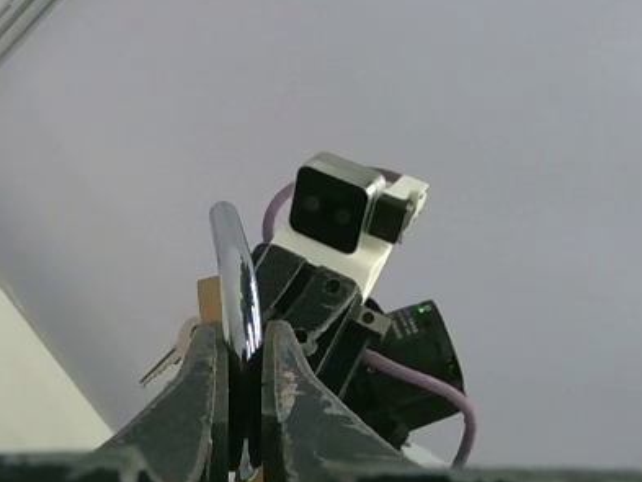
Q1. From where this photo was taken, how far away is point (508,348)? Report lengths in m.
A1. 0.773 m.

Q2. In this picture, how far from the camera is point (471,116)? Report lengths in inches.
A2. Depth: 29.8 in.

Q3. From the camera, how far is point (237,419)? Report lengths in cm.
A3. 11.7 cm from the camera.

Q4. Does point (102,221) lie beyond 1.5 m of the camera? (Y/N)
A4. N

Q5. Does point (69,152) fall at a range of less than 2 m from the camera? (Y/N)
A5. Y

